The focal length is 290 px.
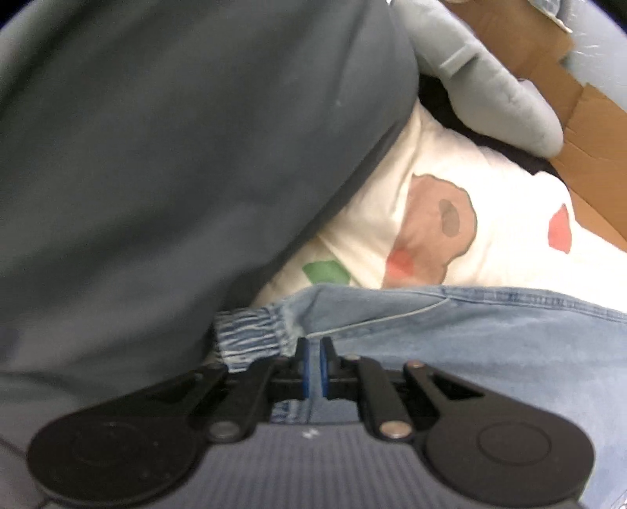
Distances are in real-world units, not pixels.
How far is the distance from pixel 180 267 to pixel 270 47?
131 millimetres

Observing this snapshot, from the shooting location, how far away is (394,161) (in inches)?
9.35

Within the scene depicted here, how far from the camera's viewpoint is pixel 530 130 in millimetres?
215

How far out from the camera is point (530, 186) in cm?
24.2

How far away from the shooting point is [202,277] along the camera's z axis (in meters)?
0.162

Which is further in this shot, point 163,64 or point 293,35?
point 293,35

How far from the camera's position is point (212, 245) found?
16.2 centimetres

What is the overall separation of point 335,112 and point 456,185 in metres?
0.144

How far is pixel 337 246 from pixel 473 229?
0.127 m

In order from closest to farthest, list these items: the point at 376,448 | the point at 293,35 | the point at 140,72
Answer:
1. the point at 376,448
2. the point at 140,72
3. the point at 293,35

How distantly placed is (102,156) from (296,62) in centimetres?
11.8

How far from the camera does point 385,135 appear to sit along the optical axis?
0.216m

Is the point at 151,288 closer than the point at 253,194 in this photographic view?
Yes

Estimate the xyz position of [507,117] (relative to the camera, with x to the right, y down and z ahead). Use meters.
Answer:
(0.201, -0.166, 0.214)

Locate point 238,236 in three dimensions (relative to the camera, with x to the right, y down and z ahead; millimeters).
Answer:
(-42, -27, 172)

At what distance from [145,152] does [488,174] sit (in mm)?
299

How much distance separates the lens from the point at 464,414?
0.063 m

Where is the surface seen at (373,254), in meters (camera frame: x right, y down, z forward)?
(0.054, -0.023, 0.246)

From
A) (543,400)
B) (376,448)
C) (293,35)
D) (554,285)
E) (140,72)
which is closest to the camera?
(376,448)

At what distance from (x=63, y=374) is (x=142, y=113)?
0.437ft

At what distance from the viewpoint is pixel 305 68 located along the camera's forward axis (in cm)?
14.2

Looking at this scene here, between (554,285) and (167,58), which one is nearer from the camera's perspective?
(167,58)

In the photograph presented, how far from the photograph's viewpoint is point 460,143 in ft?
0.882
